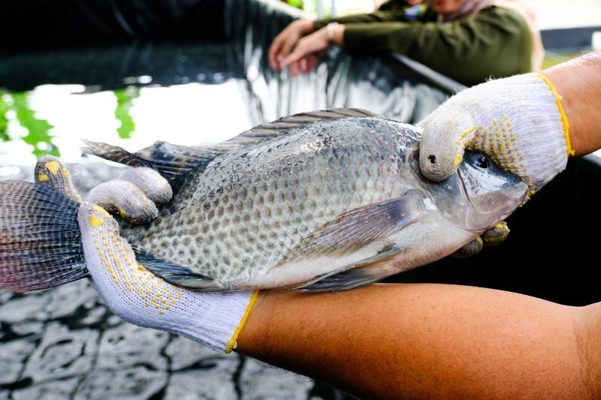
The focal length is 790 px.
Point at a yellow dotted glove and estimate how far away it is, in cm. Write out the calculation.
Location: (500, 129)
Edge pixels: (422, 136), (566, 124)
Apparent span = √((566 - 422)² + (136 - 124)²) = 144 px
Actual span ≈ 12.2 cm
Depth = focal length · actual span / apparent span = 790 · 12.2 / 144 = 66.9 cm
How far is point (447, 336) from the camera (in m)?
0.584
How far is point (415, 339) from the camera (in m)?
0.591
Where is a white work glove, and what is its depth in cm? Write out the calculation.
Location: (143, 284)
Edge pixels: (91, 193), (226, 352)
Apparent span = √((226 - 91)² + (352 - 193)²) = 209 px
Actual span ≈ 16.7 cm
Depth = focal length · actual span / apparent span = 790 · 16.7 / 209 = 63.1 cm
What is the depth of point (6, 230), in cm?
59.5
